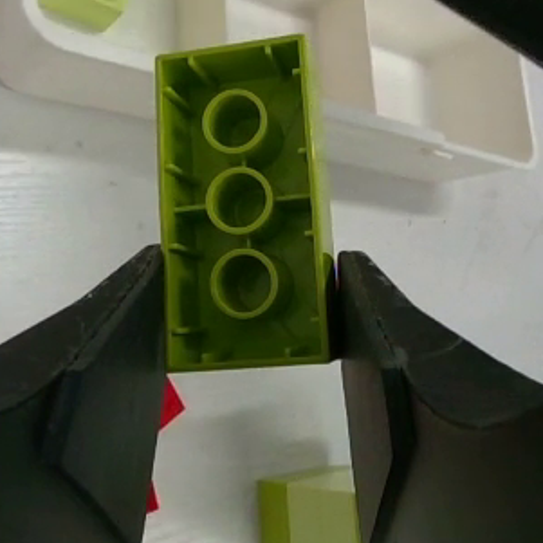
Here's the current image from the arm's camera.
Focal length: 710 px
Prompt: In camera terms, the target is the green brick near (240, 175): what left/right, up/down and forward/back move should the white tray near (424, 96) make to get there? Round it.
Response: 0.09 m left / 0.05 m down / 0.29 m back

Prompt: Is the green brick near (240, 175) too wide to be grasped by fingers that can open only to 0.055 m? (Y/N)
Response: N

